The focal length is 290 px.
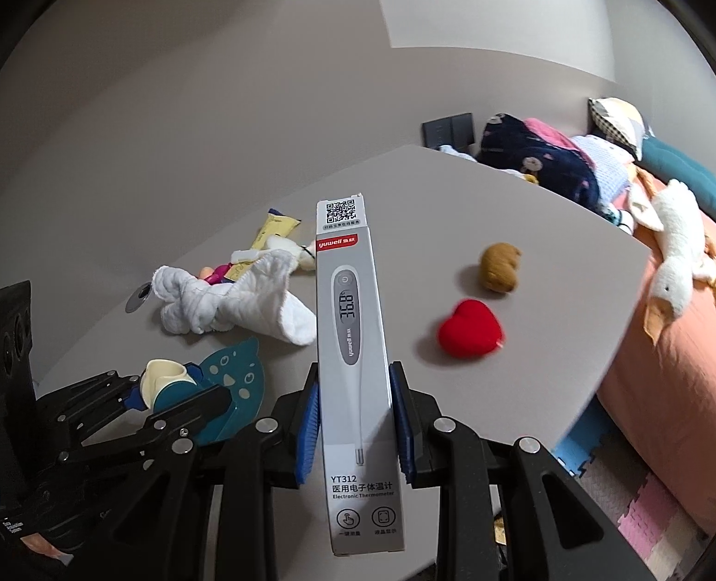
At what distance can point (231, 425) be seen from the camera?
0.463 ft

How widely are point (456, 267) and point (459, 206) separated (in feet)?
0.383

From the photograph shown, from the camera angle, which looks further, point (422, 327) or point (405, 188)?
point (405, 188)

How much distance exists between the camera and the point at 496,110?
2.003 feet

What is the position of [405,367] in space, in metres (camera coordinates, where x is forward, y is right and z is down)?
(0.202, 0.035, 0.057)

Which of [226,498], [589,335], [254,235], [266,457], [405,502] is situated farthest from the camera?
[254,235]

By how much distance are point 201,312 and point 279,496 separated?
0.565 ft

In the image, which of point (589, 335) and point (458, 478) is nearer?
point (458, 478)

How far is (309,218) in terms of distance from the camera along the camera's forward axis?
15.26 inches

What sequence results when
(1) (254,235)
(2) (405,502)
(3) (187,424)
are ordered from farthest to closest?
1. (1) (254,235)
2. (2) (405,502)
3. (3) (187,424)

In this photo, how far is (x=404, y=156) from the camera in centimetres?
49.2

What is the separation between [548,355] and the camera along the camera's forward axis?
0.178 metres

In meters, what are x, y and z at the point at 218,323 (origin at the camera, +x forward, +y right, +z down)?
(0.254, -0.137, 0.032)

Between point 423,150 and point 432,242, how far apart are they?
0.306 meters

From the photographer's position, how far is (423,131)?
539 millimetres

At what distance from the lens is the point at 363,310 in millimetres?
115

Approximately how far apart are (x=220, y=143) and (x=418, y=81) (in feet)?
1.339

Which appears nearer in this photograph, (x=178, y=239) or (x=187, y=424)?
(x=187, y=424)

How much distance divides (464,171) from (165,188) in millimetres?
469

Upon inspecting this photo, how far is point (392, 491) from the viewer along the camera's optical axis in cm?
7.6

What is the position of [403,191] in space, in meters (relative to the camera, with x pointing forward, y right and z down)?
(0.389, 0.065, -0.143)

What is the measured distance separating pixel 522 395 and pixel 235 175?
0.468 meters

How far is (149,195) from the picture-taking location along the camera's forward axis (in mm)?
330
